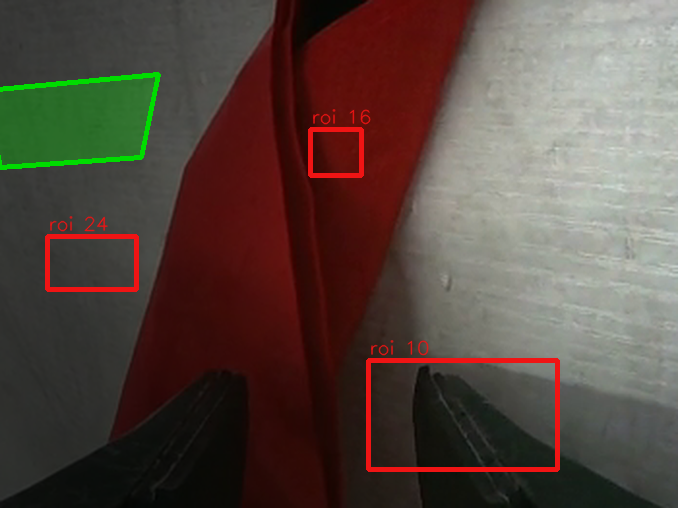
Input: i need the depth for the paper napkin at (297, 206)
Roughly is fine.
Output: 14 centimetres.
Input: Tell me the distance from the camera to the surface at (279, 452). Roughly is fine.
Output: 16 centimetres.
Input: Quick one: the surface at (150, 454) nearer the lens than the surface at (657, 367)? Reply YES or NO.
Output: YES.
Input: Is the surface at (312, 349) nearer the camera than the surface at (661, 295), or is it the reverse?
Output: The surface at (661, 295).
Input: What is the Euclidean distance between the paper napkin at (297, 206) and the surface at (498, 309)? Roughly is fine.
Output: 4 centimetres.
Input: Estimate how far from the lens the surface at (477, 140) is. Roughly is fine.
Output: 14 centimetres.
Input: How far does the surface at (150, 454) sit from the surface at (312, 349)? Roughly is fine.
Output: 6 centimetres.
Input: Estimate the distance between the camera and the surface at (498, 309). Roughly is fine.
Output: 15 centimetres.
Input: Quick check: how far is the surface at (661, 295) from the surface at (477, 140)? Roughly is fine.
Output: 4 centimetres.
